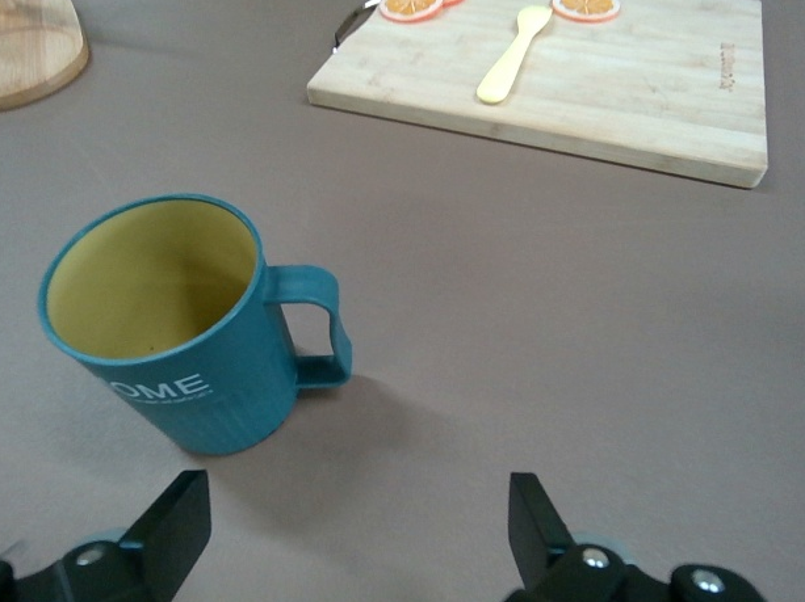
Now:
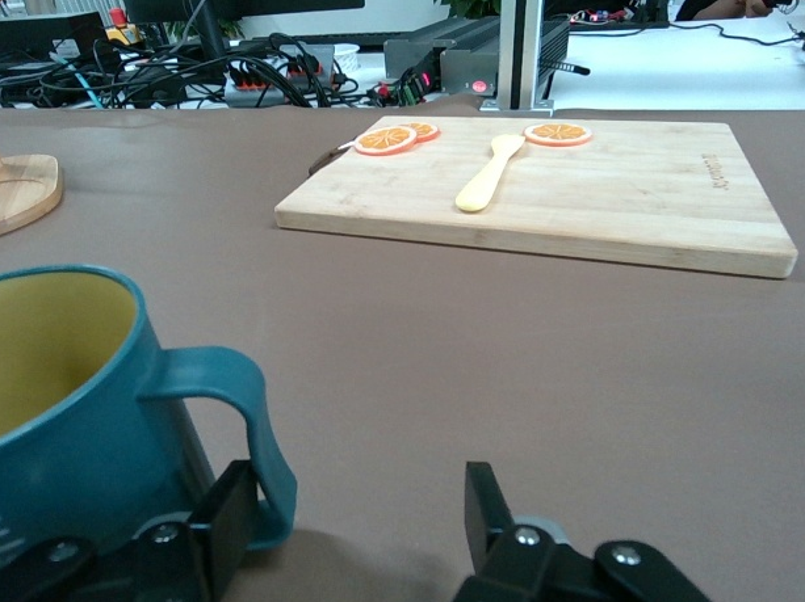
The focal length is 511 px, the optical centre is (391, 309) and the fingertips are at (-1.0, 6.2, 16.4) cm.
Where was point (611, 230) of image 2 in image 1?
[613, 132]
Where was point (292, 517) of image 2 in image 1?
[350, 370]
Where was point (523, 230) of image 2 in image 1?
[535, 127]
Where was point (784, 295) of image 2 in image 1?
[749, 205]
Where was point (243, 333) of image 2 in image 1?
[290, 215]
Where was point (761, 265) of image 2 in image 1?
[733, 176]
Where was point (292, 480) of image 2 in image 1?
[349, 346]
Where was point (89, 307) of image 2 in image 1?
[207, 226]
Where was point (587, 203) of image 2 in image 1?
[598, 100]
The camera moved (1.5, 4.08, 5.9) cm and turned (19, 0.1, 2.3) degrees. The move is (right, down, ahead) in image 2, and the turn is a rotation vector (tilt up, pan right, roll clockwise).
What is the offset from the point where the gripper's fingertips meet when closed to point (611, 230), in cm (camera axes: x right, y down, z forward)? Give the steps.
Match in image 1: (613, 132)
Lens distortion: small
Without the rotation = (613, 132) rotated by (-19, -0.1, -2.3) degrees = (596, 300)
Disparity in y = 300 − 230 = 70 px
Pixels from centre = 300 − 309 = -9 px
Depth = (focal length × move down − pixels from centre × move ahead) / disparity = (511 × 4.08 − (-9) × 5.9) / 70 = (2084.88 − (-53.1)) / 70 = 2137.98 / 70 = 30.5 cm
Right of the camera ≈ 13.2 cm
Down from the camera ≈ -4.8 cm
Offset = (right, down, depth) − fingertips = (13.2, -4.8, 30.5) − (-1.0, 6.2, 16.4) = (14.2, -11.0, 14.1) cm
Between the fingers? no
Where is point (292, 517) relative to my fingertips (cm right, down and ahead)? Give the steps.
Match in image 1: (350, 370)
Lens distortion: small
Without the rotation = (350, 370) rotated by (-19, -0.1, -2.3) degrees = (351, 558)
Disparity in x = 351 − 292 = 59 px
Pixels from centre = 351 − 391 = -40 px
Depth = (focal length × move right − pixels from centre × move ahead) / disparity = (511 × 1.5 − (-40) × 5.9) / 59 = (766.5 − (-236)) / 59 = 1002.5 / 59 = 17.0 cm
Right of the camera = (x − centre x) × depth / focal length = (292 − 391) × 17.0 / 511 = -3.3 cm
Down from the camera = (y − centre y) × depth / focal length = (517 − 309) × 17.0 / 511 = 6.9 cm
Offset = (right, down, depth) − fingertips = (-3.3, 6.9, 17.0) − (-1.0, 6.2, 16.4) = (-2.3, 0.7, 0.6) cm
Between the fingers? maybe
